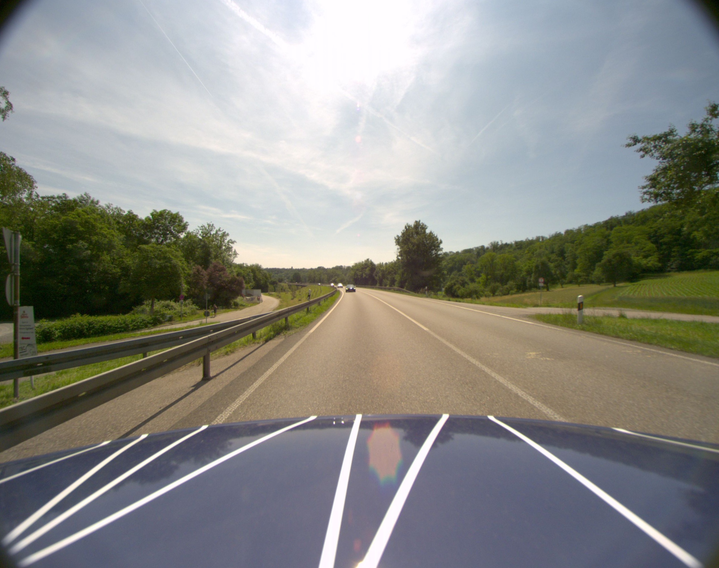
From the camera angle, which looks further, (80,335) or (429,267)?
(429,267)

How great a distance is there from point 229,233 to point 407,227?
55.6 meters

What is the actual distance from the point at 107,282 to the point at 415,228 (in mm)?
43923

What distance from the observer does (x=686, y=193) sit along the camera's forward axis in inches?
353

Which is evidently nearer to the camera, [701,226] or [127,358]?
[127,358]

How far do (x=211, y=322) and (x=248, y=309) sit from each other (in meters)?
20.8

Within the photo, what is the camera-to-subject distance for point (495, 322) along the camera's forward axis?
986 centimetres

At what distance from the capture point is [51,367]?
438cm

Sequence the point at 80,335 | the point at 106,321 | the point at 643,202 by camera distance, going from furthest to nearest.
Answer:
the point at 106,321 → the point at 80,335 → the point at 643,202

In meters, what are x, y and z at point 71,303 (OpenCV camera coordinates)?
(-37.39, 2.47, 33.54)

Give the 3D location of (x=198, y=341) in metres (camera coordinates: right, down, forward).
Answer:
(-3.73, 1.35, 5.99)

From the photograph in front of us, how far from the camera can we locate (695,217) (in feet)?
38.6

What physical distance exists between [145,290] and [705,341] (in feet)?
131

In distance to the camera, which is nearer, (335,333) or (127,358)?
(127,358)

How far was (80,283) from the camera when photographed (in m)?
32.9

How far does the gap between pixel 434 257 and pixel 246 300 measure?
47806mm

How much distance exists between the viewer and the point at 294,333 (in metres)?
9.18

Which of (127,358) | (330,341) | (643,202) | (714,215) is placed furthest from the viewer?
(643,202)

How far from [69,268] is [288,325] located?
38725 millimetres

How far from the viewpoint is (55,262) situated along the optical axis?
3235 cm

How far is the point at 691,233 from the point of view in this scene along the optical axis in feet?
33.0

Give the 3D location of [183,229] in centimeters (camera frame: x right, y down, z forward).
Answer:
(-3518, -1098, 5194)

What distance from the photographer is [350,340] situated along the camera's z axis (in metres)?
7.45
